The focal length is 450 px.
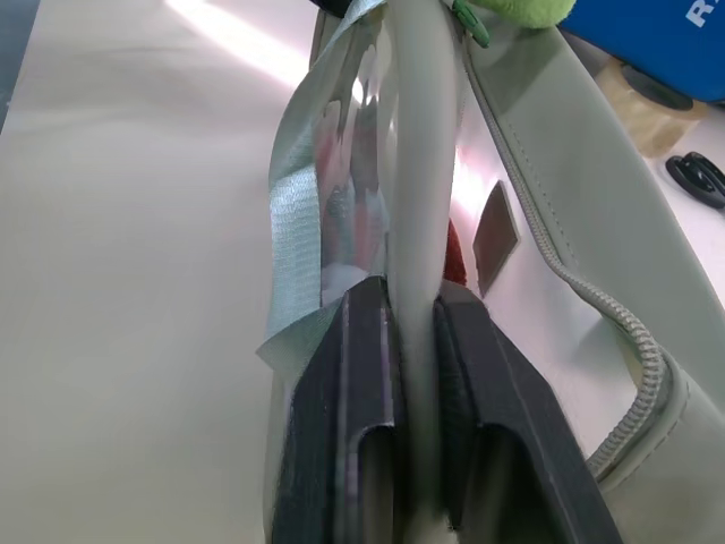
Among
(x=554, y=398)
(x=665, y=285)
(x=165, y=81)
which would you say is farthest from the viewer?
(x=165, y=81)

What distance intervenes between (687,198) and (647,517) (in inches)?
17.48

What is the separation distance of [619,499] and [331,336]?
51mm

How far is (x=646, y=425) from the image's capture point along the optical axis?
70 mm

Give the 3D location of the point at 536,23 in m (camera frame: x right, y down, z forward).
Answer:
(0.055, -0.076, 0.138)

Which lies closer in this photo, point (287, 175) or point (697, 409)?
point (697, 409)

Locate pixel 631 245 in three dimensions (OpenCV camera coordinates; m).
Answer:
(0.065, -0.006, 0.107)

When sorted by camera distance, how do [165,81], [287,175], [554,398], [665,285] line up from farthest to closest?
[165,81]
[287,175]
[665,285]
[554,398]

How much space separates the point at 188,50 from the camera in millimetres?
357

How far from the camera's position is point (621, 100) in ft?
1.394

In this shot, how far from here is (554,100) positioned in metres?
0.132

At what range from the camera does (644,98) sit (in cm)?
41.2

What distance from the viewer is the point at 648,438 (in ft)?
0.229

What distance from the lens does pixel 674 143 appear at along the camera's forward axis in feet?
1.436

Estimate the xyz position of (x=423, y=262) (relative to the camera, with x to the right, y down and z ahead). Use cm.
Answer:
(1.1, -0.1, 7.7)

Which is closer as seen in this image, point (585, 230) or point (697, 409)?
point (697, 409)

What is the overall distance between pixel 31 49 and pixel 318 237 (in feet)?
1.009

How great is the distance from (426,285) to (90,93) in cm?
32.5

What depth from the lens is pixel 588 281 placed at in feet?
0.344

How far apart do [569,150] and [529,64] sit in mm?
36

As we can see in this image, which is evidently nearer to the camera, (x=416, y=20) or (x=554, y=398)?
(x=554, y=398)

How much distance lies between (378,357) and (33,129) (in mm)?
312

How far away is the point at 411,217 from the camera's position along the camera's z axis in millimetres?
81
